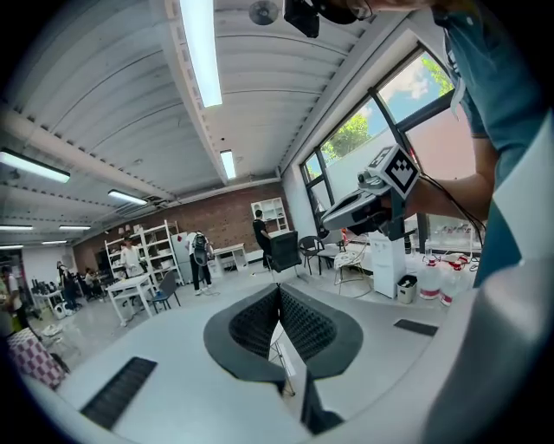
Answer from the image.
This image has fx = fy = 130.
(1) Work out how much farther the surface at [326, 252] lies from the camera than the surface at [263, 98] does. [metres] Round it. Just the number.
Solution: 0.8
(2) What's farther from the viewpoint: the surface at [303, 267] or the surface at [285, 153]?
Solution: surface at [285, 153]
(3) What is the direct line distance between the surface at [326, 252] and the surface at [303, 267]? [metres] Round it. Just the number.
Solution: 1.0
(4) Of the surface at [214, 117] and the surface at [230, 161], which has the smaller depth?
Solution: surface at [214, 117]
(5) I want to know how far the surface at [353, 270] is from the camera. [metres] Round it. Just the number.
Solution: 2.2
